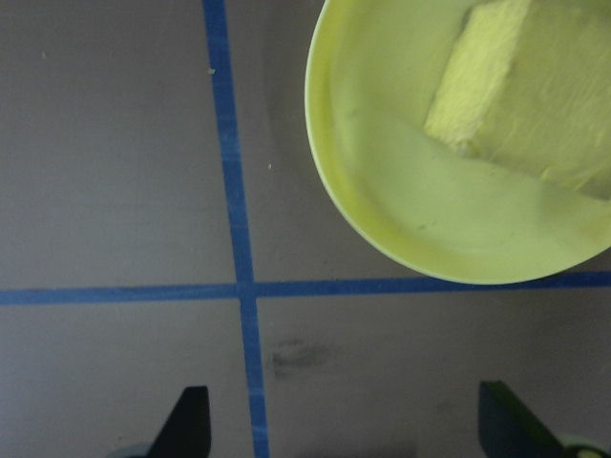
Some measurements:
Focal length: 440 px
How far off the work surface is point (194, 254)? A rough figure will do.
0 inches

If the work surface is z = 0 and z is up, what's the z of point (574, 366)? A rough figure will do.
0 inches

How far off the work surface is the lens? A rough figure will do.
9 inches

